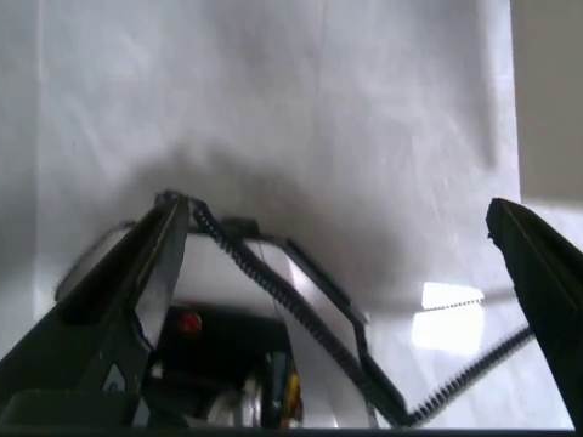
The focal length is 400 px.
Depth to the spot at pixel (271, 287), please. (Unit: inches)
18.9 in
So how far away from us is the spot at pixel (494, 103) in this picture in inches?
25.5 in
Is the spot at pixel (112, 220) out past 13 in from the camera?
Yes
Check the photo: how much farther is the spot at pixel (94, 30) than the spot at pixel (513, 185) in inches?
5.0 in
What distance separates the spot at pixel (320, 75) from the camera in inches?
27.8 in
Depth estimate for the spot at pixel (177, 124), please. (Unit: inches)
30.4 in
Work out how far the spot at pixel (177, 124) is from the spot at pixel (320, 75). (Unit: inches)
11.3 in
